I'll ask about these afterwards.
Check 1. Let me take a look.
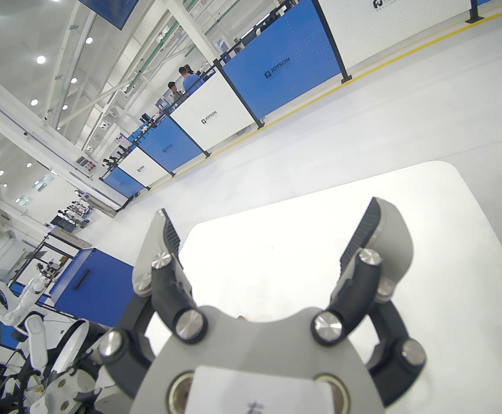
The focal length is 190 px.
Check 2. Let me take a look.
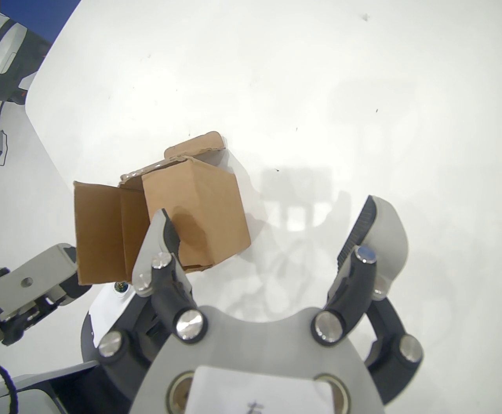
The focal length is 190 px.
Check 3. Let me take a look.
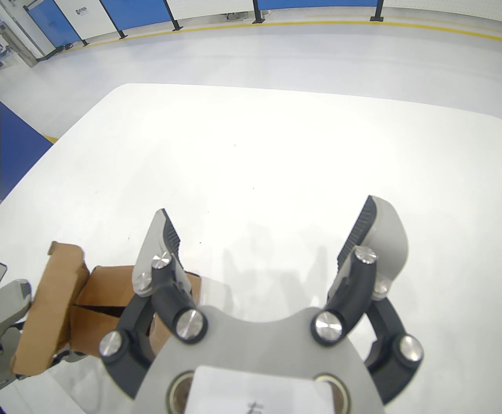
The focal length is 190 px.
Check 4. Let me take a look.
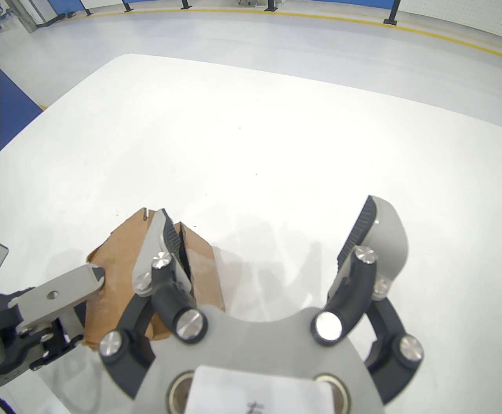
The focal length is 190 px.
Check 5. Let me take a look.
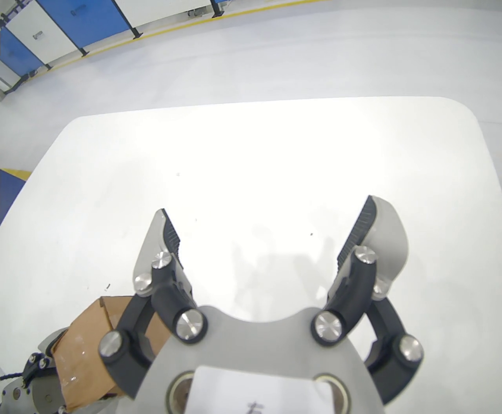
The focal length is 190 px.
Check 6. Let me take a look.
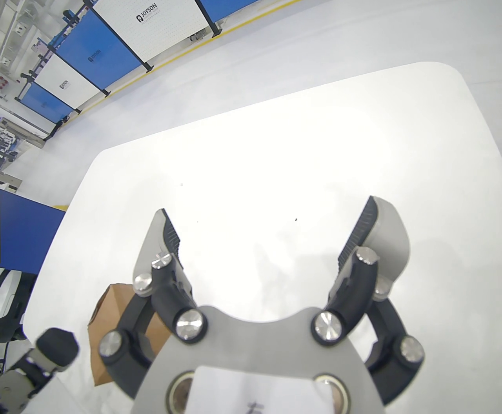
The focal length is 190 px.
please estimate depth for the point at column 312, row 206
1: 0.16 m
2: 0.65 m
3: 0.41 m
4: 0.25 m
4
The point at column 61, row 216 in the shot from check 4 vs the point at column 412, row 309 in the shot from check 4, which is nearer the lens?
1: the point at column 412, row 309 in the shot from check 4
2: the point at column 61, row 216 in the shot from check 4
1
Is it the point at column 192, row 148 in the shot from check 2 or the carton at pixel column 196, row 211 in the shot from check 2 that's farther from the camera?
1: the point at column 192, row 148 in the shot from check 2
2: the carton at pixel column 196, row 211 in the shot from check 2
1
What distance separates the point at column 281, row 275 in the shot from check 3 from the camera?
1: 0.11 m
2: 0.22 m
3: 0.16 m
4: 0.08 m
2
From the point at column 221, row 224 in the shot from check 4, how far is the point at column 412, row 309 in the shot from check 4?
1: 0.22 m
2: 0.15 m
1
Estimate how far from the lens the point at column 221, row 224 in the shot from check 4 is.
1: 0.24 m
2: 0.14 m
1
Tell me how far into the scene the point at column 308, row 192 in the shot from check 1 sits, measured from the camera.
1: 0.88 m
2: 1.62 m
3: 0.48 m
2
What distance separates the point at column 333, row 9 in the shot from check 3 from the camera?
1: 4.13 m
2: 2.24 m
2
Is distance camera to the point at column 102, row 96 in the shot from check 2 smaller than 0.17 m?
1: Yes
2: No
2
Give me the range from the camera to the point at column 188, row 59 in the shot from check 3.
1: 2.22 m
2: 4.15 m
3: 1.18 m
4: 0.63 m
1
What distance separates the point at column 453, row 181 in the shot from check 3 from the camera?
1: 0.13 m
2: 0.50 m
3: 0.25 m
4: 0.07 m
3
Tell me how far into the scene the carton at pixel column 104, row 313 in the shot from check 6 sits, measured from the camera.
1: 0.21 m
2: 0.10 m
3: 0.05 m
1
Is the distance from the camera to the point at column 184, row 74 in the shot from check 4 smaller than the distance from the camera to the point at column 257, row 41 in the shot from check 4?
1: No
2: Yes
2
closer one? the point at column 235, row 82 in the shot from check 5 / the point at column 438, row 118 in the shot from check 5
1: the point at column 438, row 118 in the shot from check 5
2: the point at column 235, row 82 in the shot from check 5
1
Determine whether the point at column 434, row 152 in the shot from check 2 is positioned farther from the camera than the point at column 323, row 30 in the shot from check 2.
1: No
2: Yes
1
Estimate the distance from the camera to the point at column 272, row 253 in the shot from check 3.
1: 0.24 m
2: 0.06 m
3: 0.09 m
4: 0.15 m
1
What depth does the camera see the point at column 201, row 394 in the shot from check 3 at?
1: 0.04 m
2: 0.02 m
1
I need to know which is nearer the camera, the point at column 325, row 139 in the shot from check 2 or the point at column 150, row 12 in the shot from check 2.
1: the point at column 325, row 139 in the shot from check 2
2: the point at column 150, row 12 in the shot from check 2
1
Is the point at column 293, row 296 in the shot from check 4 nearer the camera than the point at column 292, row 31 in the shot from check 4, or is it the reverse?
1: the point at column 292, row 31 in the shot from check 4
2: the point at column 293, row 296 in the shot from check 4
2
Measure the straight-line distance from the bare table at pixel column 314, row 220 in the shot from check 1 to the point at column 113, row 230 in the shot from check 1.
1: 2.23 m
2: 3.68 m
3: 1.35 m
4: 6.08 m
4
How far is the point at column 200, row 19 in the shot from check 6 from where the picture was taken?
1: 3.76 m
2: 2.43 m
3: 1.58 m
2
